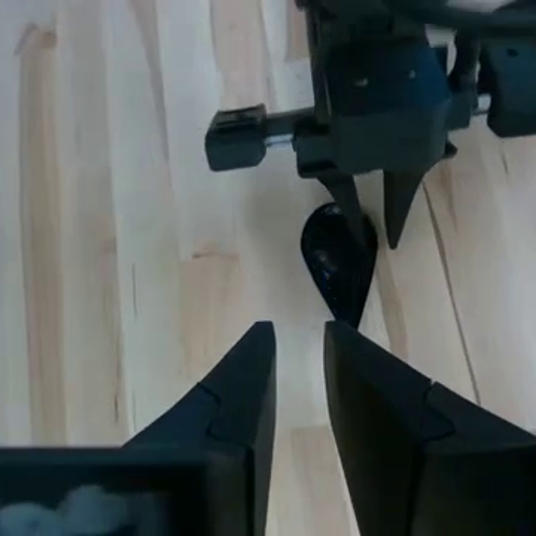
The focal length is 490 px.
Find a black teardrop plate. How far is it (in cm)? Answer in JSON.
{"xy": [341, 259], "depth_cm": 32.0}
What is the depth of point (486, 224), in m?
0.32
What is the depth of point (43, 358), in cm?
34.1
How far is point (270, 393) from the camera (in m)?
0.08
